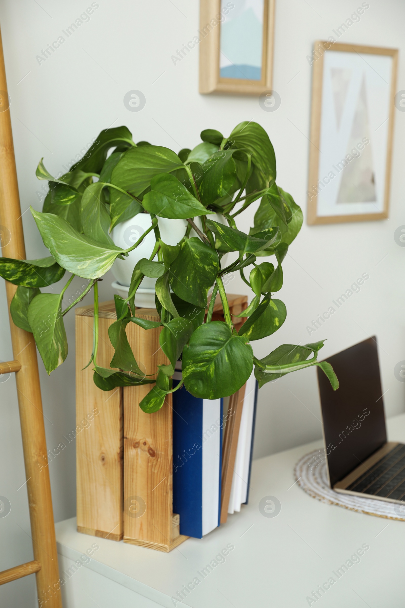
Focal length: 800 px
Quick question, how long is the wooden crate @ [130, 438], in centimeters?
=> roughly 33.3cm
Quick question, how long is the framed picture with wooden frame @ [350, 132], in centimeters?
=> roughly 35.3cm
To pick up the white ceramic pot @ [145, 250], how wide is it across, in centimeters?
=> roughly 16.6cm
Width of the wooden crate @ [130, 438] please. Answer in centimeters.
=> roughly 21.6cm
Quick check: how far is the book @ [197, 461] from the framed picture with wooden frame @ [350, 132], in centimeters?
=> roughly 80.7cm
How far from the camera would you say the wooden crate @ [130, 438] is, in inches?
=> roughly 43.9in
